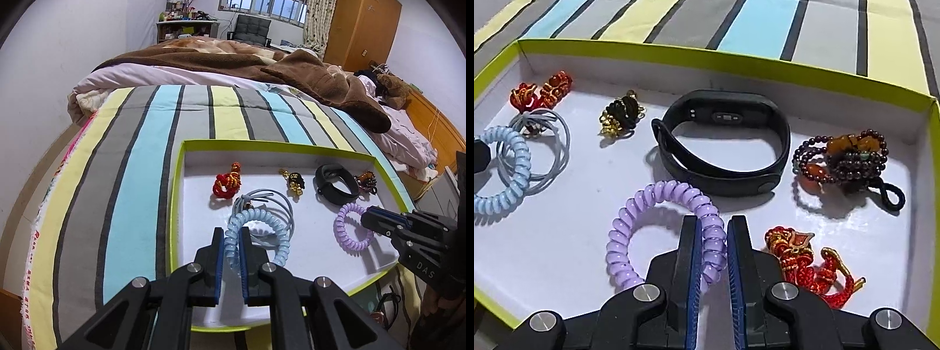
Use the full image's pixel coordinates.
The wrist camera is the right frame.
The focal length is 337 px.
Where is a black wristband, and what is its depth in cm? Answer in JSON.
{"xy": [730, 142], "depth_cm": 17.1}
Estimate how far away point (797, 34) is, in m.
0.231
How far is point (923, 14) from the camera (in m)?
0.241
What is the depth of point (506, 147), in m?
0.173
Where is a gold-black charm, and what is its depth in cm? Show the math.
Position in the image: (618, 111)
Opposite edges: (611, 102), (632, 134)
Span in the image = sqrt((632 - 611)^2 + (134 - 102)^2) = 38 px
Physical span: about 2.1 cm
Depth = focal length * physical span / span in the image = 337 * 2.1 / 38 = 18.6 cm
